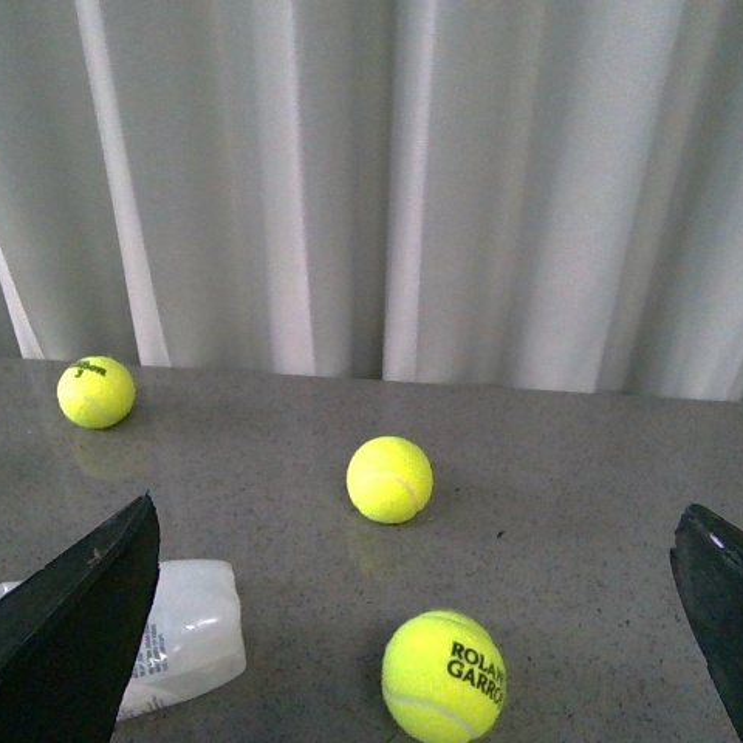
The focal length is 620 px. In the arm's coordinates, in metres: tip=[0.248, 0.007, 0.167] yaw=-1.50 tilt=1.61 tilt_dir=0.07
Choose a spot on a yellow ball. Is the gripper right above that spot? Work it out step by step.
Yellow ball: pixel (441, 664)
Spot straight below the gripper: below the picture
Offset right in the picture ≈ 0.030 m
Offset up in the picture ≈ 0.126 m
Picture right, in the arm's axes = (cos(yaw), sin(yaw)) = (cos(-1.50), sin(-1.50)) = (0.071, -0.997)
Picture up, in the arm's axes = (-sin(yaw), cos(yaw)) = (0.997, 0.071)
Move = offset right * picture right + offset up * picture up = 0.030 * (0.071, -0.997) + 0.126 * (0.997, 0.071) = (0.128, -0.021) m
New position = tip + move = (0.248, 0.007) + (0.128, -0.021) = (0.376, -0.014) m
Distance to move = sqrt(0.128^2 + (-0.021)^2) = 0.130 m
Lined up (within 0.02 m)? 0.130 >= 0.02, so no
